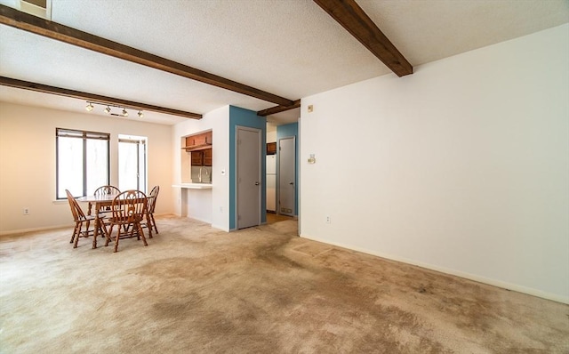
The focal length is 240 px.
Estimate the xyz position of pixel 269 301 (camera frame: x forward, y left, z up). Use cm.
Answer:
(225, 14, -117)

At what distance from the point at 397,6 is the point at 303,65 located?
130cm

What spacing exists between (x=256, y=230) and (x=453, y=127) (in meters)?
3.74

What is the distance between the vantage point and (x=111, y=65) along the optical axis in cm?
309

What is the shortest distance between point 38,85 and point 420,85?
18.4 ft

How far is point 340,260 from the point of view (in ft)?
10.8

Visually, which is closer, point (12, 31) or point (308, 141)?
point (12, 31)

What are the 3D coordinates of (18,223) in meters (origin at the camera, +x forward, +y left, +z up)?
(4.81, 5.37, -0.94)

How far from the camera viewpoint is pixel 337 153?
3941mm

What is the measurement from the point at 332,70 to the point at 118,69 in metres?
2.89

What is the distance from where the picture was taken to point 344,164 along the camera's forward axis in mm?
3846

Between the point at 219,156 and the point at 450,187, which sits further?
the point at 219,156

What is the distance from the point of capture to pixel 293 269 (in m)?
2.99

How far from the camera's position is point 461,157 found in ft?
9.16

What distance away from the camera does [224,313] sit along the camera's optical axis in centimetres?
205

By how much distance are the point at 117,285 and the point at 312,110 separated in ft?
12.2

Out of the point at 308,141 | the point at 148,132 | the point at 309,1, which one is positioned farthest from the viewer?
the point at 148,132

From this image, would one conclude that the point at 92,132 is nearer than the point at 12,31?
No

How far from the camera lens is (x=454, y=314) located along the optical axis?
80.2 inches

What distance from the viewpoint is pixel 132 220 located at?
392cm

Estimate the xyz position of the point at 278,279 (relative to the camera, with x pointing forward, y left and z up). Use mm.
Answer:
(2695, 65, -1161)

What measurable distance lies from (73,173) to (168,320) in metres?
5.53

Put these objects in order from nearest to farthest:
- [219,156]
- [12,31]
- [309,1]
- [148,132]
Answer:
[309,1], [12,31], [219,156], [148,132]
